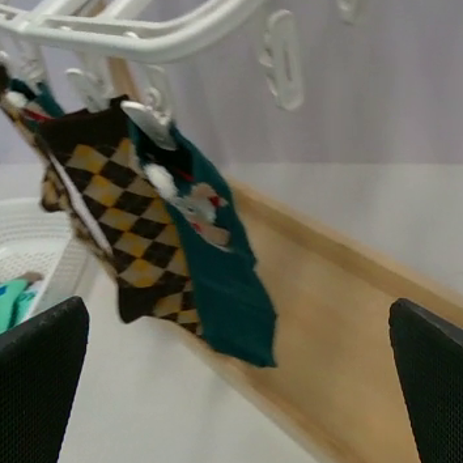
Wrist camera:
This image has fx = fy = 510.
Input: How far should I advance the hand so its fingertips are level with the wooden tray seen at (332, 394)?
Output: 147 millimetres or so.
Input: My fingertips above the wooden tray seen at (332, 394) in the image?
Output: Yes.
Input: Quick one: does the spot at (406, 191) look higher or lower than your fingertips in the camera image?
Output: The spot at (406, 191) is higher in the camera image.
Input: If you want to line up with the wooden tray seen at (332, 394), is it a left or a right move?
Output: Pretty sure it's right.
